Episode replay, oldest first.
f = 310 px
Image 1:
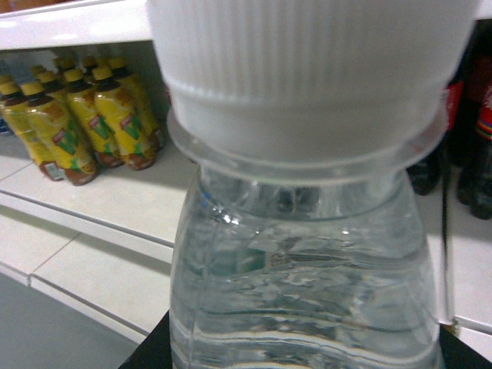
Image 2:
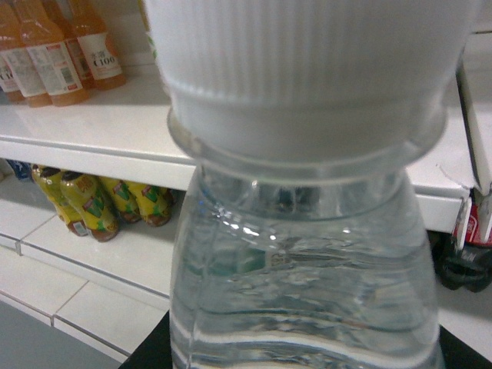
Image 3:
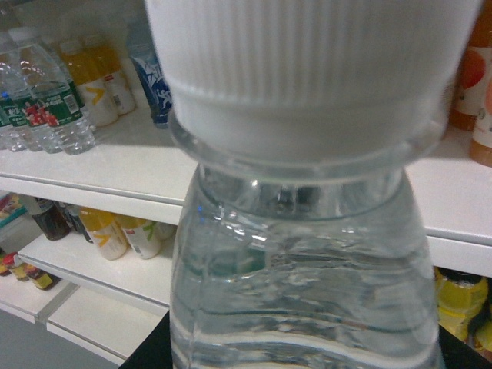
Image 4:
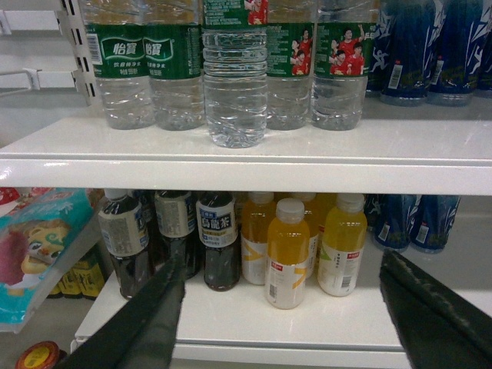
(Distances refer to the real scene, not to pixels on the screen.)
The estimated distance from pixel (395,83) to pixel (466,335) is 0.493 metres.
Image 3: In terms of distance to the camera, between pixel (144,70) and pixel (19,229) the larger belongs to pixel (19,229).
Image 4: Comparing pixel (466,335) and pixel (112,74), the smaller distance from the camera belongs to pixel (466,335).
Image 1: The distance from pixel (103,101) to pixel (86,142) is 0.122 metres.
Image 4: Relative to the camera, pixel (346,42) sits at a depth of 0.323 metres.
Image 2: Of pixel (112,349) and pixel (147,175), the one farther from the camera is pixel (112,349).
